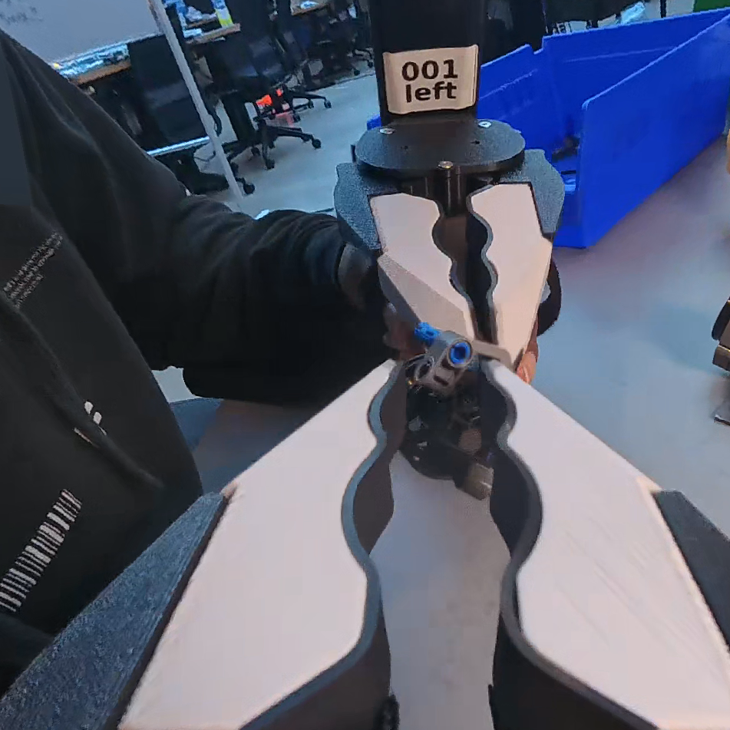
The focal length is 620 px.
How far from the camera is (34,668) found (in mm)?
71

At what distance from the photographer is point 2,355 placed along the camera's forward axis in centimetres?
27.0

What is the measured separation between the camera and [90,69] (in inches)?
120.09

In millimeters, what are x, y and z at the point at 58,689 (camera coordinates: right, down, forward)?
(-32, 35, 68)

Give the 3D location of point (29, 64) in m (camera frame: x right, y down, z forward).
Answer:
(-0.180, -0.163, 0.399)

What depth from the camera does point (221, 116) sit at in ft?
16.191

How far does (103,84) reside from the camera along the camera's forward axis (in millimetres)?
3306

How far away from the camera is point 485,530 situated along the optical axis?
25.7 cm

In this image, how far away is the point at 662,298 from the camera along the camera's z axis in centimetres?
37.0

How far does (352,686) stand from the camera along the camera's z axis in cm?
6.6

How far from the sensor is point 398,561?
25.8 centimetres
